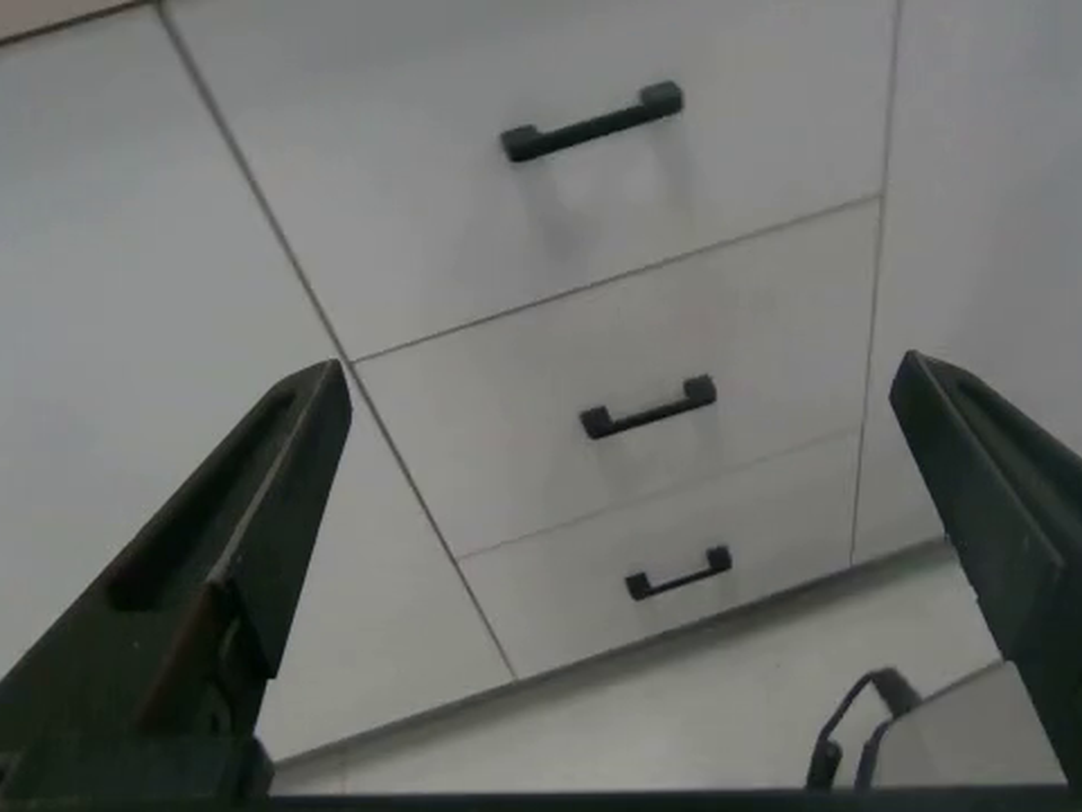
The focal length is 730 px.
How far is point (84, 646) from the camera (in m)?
0.07
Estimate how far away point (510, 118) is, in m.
0.39
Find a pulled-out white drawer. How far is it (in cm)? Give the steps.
Location: (756, 526)
Opposite edges: (488, 619), (850, 501)
Size in the image = √((850 − 488)² + (619 − 501)²) = 381 px
Real size ≈ 36.7 cm
Depth = focal length × real size / size in the image = 730 × 36.7 / 381 = 70.3 cm
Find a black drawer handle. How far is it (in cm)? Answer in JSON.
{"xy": [720, 560], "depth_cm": 68.3}
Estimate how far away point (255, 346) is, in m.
0.43
